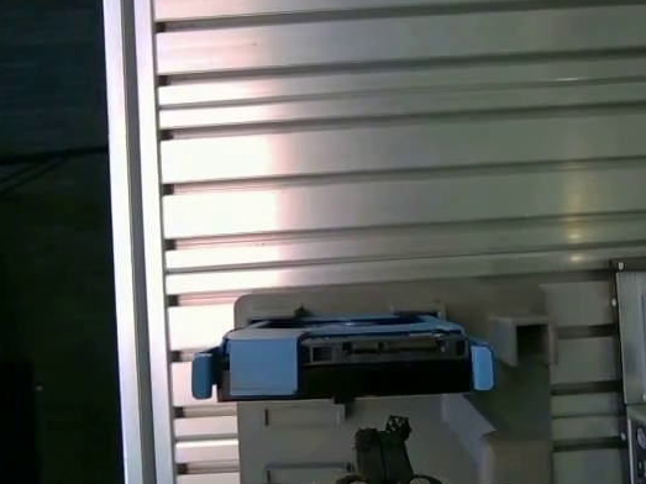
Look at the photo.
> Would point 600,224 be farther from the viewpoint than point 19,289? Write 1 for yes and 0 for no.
0
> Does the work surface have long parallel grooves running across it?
Yes, long parallel grooves run across the metal surface.
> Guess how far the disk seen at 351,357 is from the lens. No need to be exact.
7 inches
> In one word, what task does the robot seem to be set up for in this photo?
Disassembly
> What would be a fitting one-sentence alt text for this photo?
A hard drive in a blue plastic caddy sits on a grey fixture on a grooved metal worktop, seen from above.
